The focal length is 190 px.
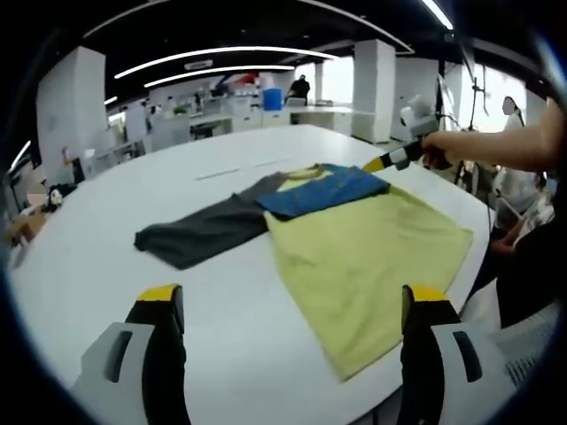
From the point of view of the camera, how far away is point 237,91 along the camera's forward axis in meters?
5.048

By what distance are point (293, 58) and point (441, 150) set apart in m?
7.207

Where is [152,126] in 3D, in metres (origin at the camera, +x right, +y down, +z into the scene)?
(-1.402, -0.835, 1.396)

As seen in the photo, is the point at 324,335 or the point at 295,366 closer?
the point at 295,366

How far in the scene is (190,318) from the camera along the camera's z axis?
16.4 centimetres

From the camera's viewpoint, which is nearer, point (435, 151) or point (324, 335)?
point (324, 335)

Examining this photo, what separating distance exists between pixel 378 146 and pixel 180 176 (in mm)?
4119

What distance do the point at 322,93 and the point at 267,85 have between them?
72.62 inches

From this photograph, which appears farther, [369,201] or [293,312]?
[369,201]

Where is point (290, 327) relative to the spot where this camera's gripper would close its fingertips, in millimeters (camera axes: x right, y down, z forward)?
(2, 71, 42)

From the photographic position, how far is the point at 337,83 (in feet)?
15.618

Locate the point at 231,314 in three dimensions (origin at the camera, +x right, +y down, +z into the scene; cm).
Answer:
(-6.5, 11.6, 17.5)

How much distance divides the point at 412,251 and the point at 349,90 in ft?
18.732

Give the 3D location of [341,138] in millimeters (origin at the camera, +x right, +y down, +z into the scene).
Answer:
(247, -341, 854)

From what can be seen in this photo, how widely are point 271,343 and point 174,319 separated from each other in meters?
0.124

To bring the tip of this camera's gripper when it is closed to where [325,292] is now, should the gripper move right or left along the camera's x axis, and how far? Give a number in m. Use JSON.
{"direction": "right", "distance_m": 0.043}

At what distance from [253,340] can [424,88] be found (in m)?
5.205

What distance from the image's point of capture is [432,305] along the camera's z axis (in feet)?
0.215

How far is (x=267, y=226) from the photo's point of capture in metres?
0.297

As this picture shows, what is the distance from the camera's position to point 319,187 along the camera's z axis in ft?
1.335

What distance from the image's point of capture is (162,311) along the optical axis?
62mm

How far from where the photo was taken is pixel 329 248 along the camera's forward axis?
0.260 m

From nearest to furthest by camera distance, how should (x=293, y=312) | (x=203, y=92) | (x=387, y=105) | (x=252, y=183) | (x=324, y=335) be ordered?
(x=324, y=335) → (x=293, y=312) → (x=252, y=183) → (x=387, y=105) → (x=203, y=92)

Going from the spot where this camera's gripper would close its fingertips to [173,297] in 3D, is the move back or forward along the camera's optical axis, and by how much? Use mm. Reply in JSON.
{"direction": "back", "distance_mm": 50}

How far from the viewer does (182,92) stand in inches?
179.43

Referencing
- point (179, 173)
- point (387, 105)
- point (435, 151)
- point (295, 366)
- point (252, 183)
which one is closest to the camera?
point (295, 366)

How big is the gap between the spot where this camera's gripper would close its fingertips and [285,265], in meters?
0.115
